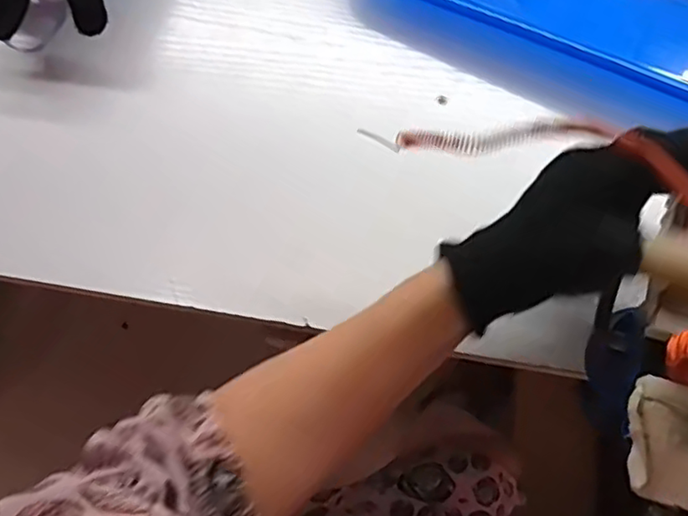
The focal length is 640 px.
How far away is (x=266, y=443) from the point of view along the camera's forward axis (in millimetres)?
310

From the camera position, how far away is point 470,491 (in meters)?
0.579

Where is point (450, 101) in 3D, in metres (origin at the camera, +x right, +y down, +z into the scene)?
(0.073, -0.104, 0.429)

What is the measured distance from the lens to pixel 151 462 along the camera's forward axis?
11.71 inches

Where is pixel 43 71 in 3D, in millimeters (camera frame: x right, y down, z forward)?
(-208, -129, 461)

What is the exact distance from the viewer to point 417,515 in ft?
1.813

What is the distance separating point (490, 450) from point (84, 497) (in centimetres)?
45.4

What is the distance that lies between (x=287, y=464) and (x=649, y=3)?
39.7 cm

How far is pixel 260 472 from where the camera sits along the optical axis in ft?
1.016

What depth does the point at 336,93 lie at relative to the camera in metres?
0.446

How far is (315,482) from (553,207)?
0.584 feet

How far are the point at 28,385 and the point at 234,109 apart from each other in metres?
0.861

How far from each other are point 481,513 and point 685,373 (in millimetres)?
367

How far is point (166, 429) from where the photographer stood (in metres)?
0.309

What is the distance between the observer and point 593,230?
0.282 m

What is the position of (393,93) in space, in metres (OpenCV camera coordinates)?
(0.036, -0.111, 0.438)

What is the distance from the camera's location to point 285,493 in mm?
314
